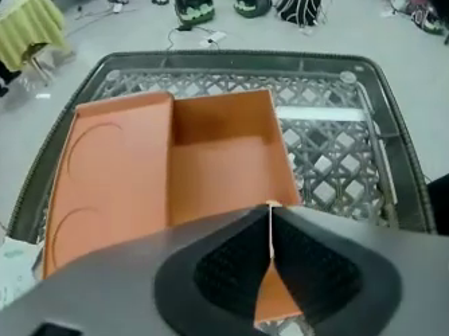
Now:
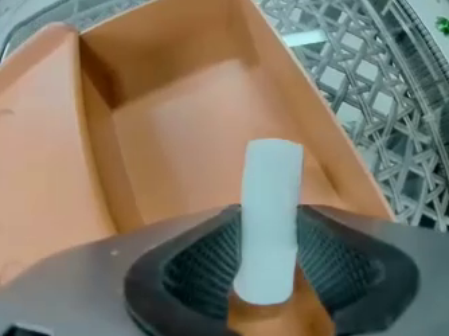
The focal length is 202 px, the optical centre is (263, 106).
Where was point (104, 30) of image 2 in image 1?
[190, 101]
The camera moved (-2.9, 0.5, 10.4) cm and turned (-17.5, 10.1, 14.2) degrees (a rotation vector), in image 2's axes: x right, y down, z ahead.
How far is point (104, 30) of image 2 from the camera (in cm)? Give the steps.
Match in image 1: (190, 101)
Lens distortion: too large to triangulate
Depth by eye: about 11.8 cm
